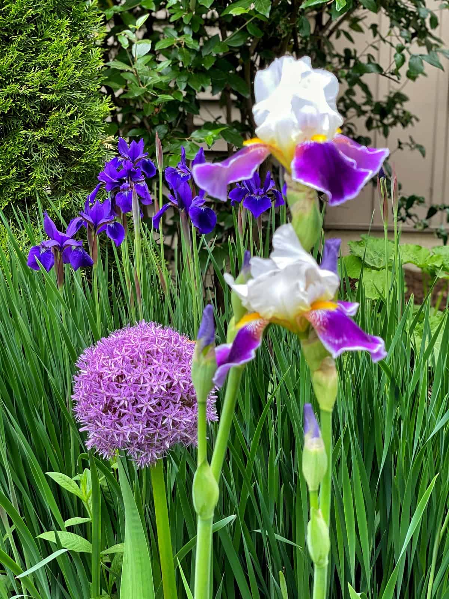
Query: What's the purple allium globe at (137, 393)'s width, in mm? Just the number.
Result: 110
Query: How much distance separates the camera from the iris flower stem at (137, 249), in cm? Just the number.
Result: 101
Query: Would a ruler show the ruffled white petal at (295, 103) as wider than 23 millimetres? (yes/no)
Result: Yes
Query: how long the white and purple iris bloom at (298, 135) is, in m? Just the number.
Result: 0.12
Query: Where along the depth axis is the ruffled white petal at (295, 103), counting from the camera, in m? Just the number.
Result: 0.54
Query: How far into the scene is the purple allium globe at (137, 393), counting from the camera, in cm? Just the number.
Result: 68
